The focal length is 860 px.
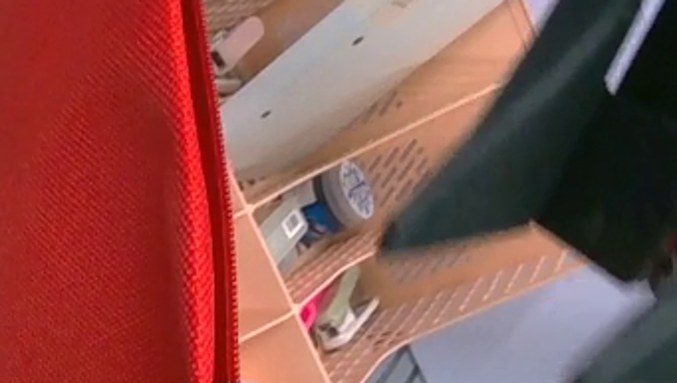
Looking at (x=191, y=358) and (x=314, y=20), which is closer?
(x=191, y=358)

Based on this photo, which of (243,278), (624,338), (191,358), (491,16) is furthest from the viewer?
(491,16)

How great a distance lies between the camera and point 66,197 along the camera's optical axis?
0.158 m

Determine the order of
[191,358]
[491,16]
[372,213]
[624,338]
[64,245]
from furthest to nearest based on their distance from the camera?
[372,213]
[491,16]
[624,338]
[64,245]
[191,358]

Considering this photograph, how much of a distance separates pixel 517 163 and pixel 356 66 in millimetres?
404

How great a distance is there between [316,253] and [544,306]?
249 mm

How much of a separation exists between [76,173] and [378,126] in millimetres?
668

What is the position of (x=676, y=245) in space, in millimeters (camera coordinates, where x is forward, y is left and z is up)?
(255, -97, -16)

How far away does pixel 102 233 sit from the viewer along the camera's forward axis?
5.92 inches

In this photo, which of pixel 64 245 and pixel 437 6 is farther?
pixel 437 6

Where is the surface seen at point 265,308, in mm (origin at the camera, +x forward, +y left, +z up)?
(612, 54, -85)

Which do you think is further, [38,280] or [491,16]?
[491,16]

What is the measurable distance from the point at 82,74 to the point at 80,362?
0.056 meters

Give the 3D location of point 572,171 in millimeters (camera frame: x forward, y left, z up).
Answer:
(271, -72, 6)

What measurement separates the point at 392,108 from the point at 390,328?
8.06 inches

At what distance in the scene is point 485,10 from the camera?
757 mm

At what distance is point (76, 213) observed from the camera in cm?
15.5

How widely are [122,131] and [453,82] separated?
0.657 meters

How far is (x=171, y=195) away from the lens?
144 millimetres

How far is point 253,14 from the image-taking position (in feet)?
2.645

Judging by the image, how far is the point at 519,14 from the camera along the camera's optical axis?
76.3 centimetres

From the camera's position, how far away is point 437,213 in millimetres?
236

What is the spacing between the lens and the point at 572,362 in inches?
34.45
